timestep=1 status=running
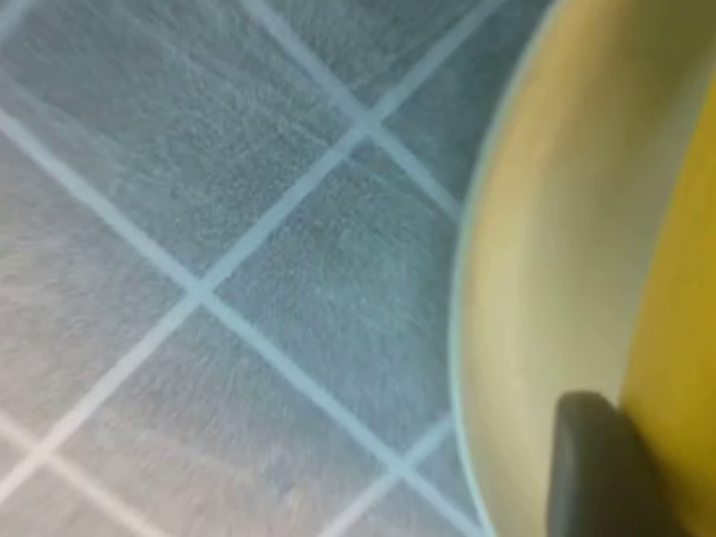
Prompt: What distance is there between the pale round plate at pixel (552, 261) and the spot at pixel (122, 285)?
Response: Around 2.7in, point to point.

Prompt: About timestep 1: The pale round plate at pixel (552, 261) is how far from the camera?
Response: Maybe 6.2in.

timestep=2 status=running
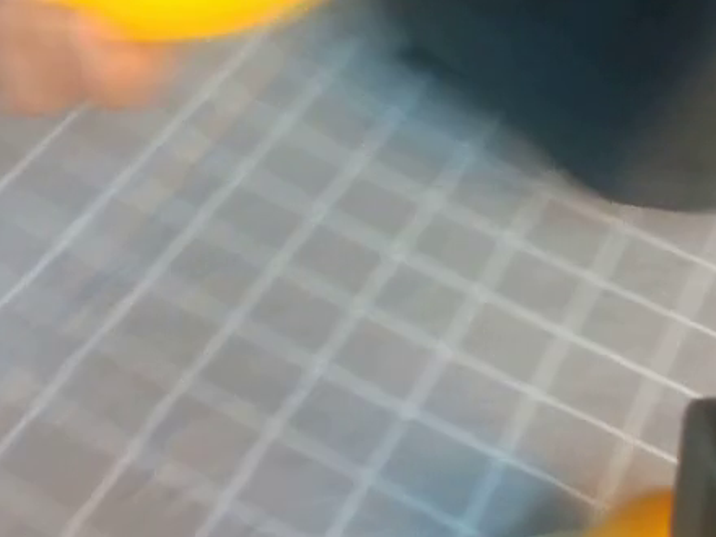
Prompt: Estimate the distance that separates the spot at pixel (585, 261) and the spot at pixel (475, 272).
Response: 2.7in

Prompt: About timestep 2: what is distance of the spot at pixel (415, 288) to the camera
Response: That's 21.8in.

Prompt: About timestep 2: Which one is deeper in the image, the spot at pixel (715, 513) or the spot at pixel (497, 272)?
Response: I think the spot at pixel (497, 272).

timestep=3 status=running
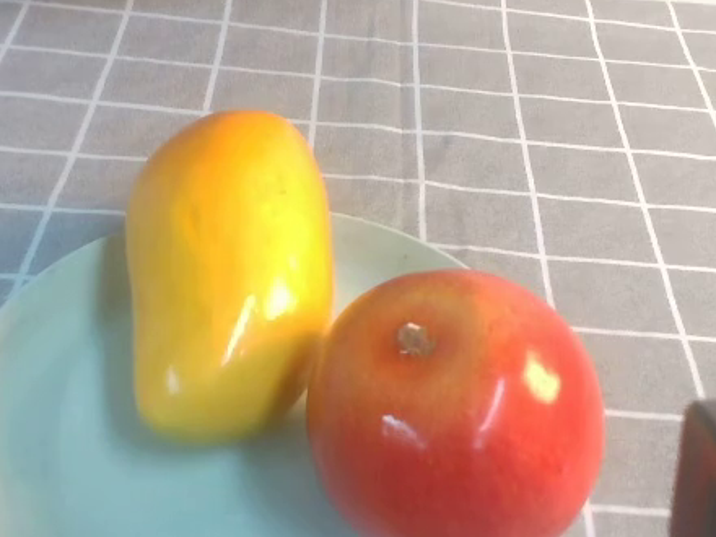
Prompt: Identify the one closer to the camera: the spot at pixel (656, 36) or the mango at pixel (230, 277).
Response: The mango at pixel (230, 277), by the look of it.

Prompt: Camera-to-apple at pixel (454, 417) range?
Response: I'd estimate 9.4in.

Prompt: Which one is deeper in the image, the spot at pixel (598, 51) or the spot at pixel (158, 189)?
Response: The spot at pixel (598, 51).

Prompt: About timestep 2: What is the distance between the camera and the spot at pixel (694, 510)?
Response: I'd say 4.3in.

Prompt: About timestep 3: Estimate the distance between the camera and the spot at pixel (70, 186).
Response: Its depth is about 15.5in.

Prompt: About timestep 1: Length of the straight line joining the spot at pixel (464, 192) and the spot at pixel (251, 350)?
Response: It's about 1.7in.

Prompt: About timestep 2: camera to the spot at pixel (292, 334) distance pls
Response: Its depth is about 21.0in.

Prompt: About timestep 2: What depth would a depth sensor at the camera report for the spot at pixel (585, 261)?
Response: The spot at pixel (585, 261) sits about 22.7in away.

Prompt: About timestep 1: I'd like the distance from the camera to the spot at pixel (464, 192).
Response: It's about 6.3in away.

